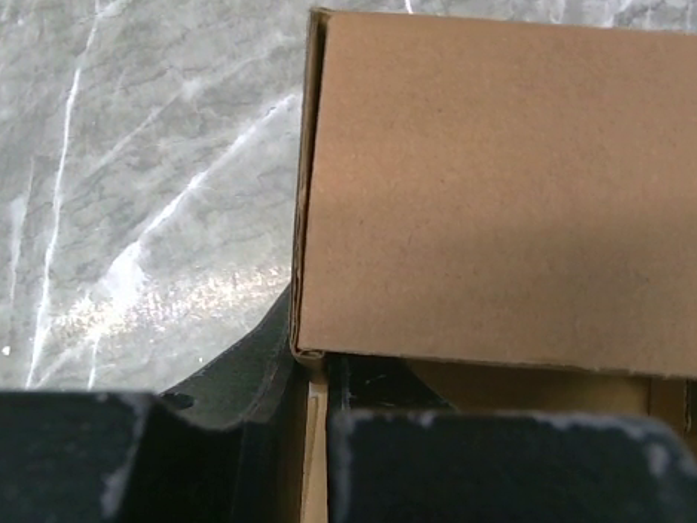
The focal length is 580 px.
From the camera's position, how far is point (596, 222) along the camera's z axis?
0.290 ft

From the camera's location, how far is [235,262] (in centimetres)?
19.4

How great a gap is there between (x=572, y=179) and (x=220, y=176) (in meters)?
0.13

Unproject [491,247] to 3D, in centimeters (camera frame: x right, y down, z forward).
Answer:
(2.2, -0.2, 8.8)

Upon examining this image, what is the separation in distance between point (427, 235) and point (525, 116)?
0.085 feet

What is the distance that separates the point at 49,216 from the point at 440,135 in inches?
6.15

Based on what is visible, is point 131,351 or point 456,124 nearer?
point 456,124

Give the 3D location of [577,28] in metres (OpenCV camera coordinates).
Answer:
(0.039, -0.040, 0.097)

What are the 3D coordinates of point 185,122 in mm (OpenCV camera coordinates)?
(-57, -48, 200)

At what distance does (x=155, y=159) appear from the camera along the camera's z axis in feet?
0.65

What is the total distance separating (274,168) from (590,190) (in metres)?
0.13

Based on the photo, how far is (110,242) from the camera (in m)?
0.20

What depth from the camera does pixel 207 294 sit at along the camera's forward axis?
193 millimetres

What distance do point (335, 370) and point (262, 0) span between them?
16.1 centimetres

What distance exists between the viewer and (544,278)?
0.09 meters

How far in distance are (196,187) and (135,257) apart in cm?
3.1

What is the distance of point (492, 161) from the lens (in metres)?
0.09

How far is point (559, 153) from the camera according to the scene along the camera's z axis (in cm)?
9.1

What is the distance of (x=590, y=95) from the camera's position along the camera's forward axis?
9.3 cm

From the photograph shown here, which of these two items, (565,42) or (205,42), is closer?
(565,42)

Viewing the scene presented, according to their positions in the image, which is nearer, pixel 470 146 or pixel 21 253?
pixel 470 146
